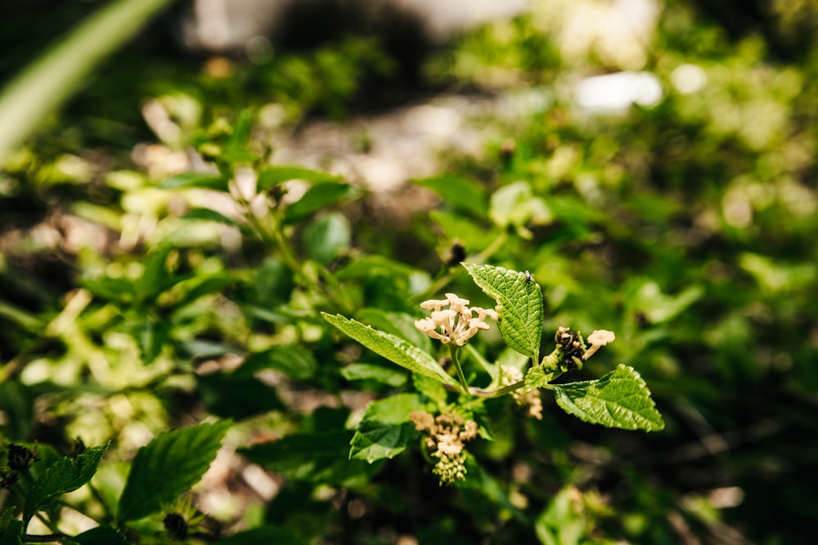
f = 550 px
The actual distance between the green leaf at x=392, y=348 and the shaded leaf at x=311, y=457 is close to 79 mm.
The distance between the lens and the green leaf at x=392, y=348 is 152 mm.
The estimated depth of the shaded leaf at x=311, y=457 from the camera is 206 mm.
